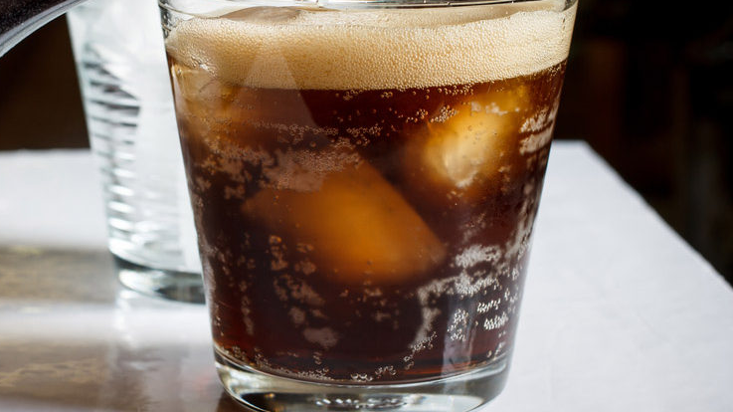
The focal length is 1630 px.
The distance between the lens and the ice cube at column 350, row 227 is 33 cm.
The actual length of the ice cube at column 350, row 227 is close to 4 cm.
